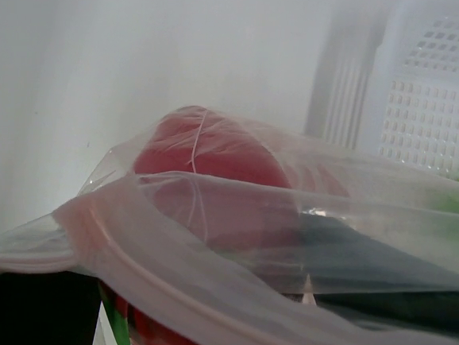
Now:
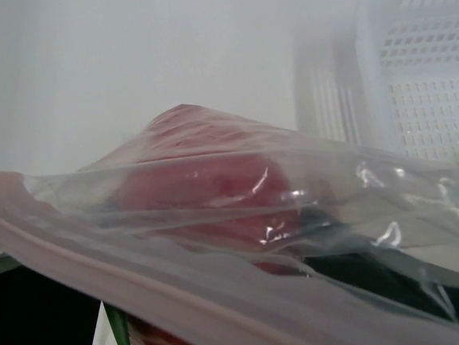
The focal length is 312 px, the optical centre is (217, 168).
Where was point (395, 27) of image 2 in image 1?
[431, 32]
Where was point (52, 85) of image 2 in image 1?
[93, 3]
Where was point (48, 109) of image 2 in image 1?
[86, 28]
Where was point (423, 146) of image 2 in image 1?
[416, 151]
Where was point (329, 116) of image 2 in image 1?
[342, 100]
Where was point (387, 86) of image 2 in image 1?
[408, 84]
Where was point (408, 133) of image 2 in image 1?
[408, 136]
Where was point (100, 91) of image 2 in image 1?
[137, 21]
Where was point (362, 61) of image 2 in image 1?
[377, 68]
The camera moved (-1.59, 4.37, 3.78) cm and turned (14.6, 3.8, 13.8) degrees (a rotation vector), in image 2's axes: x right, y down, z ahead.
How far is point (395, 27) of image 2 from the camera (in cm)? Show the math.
Match in image 1: (431, 32)
Lens distortion: small
Without the rotation = (431, 32) rotated by (-14.6, -3.8, -13.8) degrees = (361, 83)
Parallax in y = 83 − 27 = 56 px
Pixels from centre = 83 − 168 = -85 px
Depth = (focal length × move down − pixels from centre × move ahead) / parallax = (312 × 4.37 − (-85) × 3.78) / 56 = (1363.44 − (-321.3)) / 56 = 1684.74 / 56 = 30.1 cm
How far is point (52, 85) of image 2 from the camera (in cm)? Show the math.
Match in image 1: (93, 3)
Lens distortion: small
Without the rotation = (93, 3) rotated by (-14.6, -3.8, -13.8) degrees = (55, 124)
Parallax in y = 124 − 85 = 39 px
Pixels from centre = 124 − 168 = -44 px
Depth = (focal length × move down − pixels from centre × move ahead) / parallax = (312 × 4.37 − (-44) × 3.78) / 39 = (1363.44 − (-166.32)) / 39 = 1529.76 / 39 = 39.2 cm
